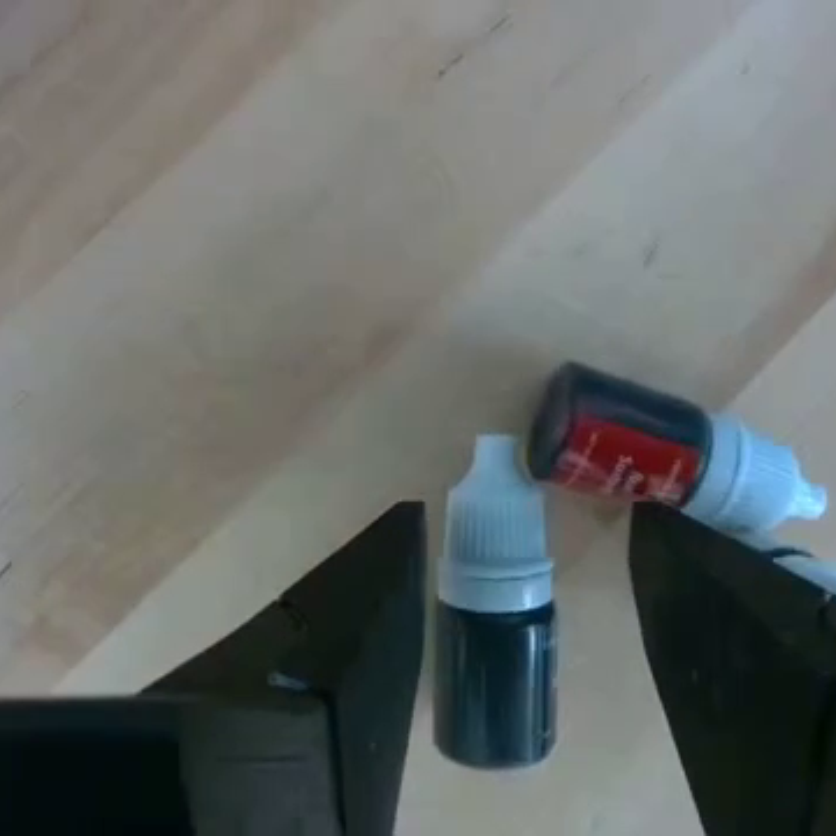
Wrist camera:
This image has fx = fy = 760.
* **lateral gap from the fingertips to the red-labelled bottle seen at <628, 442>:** Right: 1.2 centimetres.
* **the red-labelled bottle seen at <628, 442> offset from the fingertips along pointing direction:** 0.6 centimetres.
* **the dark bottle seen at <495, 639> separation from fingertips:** 1.5 centimetres.
